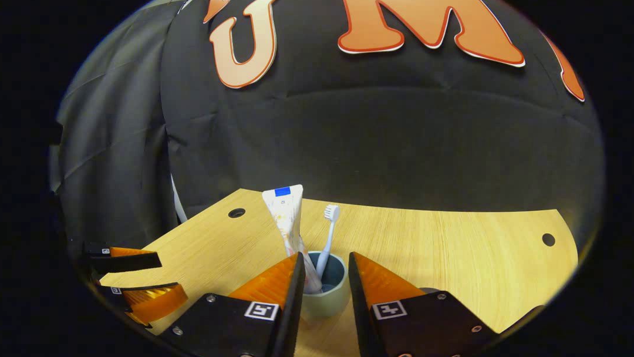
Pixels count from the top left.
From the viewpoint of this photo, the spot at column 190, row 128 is 0.62m away.
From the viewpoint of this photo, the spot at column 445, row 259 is 0.26m away.
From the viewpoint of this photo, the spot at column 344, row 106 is 0.36m away.
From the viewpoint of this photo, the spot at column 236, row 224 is 0.48m away.
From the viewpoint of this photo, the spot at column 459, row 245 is 0.28m away.
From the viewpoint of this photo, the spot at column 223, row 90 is 0.50m away.
